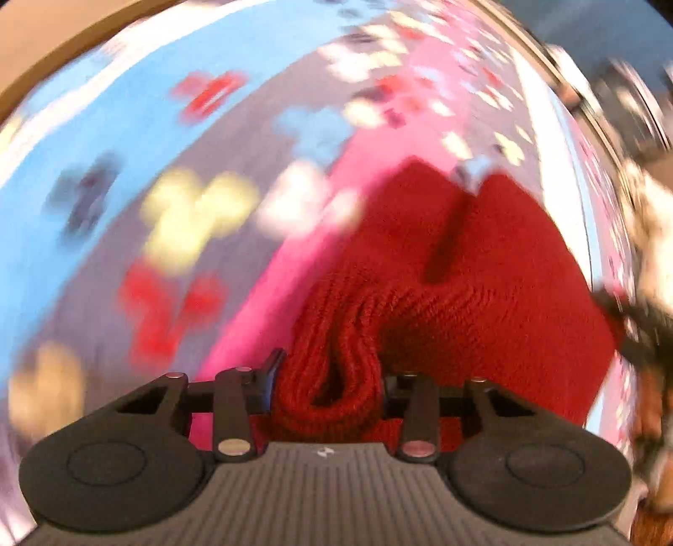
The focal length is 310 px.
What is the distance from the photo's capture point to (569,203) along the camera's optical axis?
1.632ft

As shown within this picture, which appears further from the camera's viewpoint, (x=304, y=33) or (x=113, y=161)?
(x=304, y=33)

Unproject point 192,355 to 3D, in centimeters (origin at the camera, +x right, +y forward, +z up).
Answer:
(-7.7, 16.2, -4.3)

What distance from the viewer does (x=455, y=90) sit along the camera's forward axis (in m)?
0.402

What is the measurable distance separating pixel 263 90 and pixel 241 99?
0.087ft

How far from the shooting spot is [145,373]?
148 mm

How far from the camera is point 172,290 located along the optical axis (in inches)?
6.58

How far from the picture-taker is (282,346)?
186 millimetres

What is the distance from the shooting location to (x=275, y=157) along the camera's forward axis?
0.730ft

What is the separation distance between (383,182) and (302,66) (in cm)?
15.4

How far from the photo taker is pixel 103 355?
13.9cm

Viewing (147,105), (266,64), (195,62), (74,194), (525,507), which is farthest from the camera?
(266,64)

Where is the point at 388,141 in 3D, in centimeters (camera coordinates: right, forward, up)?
(6.0, 28.4, 13.8)

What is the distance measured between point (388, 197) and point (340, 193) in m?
0.037

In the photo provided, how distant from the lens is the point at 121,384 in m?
0.140

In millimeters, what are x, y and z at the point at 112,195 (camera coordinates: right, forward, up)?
(-139, 162, 55)

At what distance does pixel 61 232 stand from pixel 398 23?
59.6 centimetres

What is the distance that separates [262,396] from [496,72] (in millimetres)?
826

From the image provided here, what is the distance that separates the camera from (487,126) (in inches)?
15.98

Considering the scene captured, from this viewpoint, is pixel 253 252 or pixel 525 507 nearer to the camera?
pixel 525 507

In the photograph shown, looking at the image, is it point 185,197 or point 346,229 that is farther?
point 346,229

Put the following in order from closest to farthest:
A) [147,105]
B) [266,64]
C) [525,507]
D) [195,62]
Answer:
[525,507] < [147,105] < [195,62] < [266,64]

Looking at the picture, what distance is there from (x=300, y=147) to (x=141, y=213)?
0.435 feet
